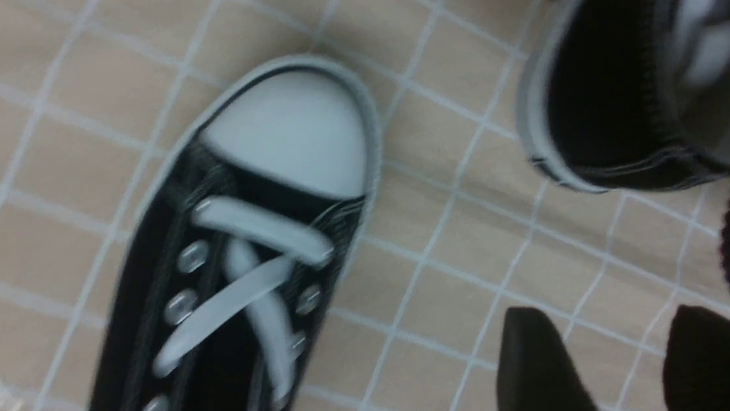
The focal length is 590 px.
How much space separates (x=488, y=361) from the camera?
314 mm

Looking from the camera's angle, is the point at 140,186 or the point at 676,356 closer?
the point at 676,356

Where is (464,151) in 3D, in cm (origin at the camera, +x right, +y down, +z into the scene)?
(5.2, -2.8, 30.5)

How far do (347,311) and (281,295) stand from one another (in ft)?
0.26

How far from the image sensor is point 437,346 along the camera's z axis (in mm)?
307

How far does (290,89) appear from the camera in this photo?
23.6cm

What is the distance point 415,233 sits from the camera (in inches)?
11.88

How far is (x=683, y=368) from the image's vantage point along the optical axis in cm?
10.9

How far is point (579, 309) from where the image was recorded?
1.059ft

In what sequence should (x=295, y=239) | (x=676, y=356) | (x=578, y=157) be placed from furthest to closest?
(x=295, y=239)
(x=578, y=157)
(x=676, y=356)

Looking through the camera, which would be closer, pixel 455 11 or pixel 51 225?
pixel 51 225

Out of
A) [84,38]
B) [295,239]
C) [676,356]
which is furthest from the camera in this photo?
[84,38]

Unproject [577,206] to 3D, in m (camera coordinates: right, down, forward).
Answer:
(0.117, 0.001, 0.319)

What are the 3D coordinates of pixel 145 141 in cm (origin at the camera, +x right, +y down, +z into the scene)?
(-10.1, -2.9, 27.4)

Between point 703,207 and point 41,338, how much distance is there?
1.156 ft

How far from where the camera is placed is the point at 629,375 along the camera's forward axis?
331 mm

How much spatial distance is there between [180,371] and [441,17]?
0.21 m

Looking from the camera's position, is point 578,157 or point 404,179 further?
point 404,179

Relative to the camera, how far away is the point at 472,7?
0.987 ft

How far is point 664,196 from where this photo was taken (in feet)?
1.08

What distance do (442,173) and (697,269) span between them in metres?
0.17

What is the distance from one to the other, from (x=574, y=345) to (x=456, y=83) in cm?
15.9

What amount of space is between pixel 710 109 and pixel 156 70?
0.23 metres
